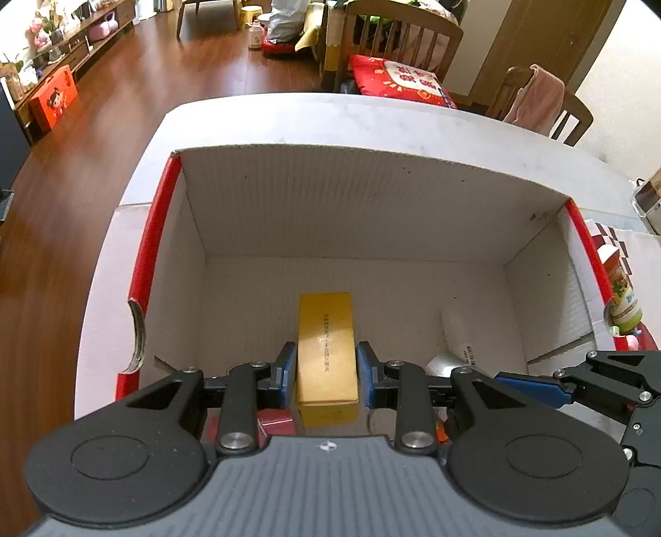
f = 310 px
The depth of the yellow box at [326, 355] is 14 centimetres.
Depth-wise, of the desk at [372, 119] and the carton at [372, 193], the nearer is the carton.
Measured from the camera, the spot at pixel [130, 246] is 23 centimetres away.
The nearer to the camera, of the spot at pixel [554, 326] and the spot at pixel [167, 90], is the spot at pixel [554, 326].
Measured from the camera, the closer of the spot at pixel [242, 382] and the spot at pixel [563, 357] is the spot at pixel [242, 382].
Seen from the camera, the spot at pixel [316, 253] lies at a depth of 23 centimetres.
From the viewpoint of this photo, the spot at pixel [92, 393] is 17 centimetres away.
